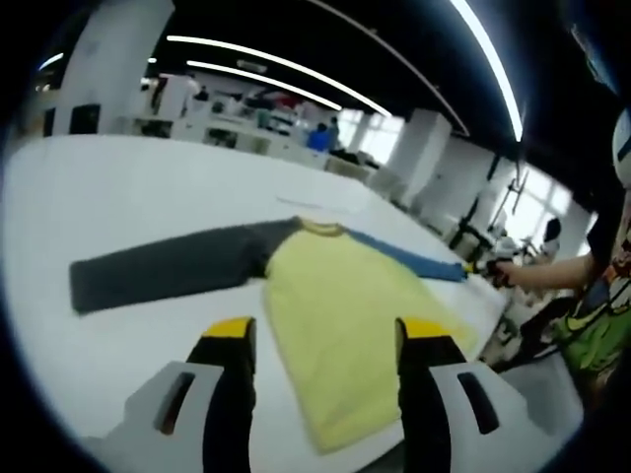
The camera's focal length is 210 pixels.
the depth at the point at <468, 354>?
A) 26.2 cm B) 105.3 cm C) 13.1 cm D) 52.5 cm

A

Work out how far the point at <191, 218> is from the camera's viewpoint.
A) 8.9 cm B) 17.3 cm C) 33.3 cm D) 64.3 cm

C

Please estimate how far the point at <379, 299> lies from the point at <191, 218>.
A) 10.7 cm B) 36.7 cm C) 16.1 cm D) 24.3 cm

B

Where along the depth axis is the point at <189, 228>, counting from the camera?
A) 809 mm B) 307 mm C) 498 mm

B

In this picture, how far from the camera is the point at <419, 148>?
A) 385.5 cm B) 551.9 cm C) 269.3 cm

A

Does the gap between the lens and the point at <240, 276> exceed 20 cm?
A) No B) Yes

B

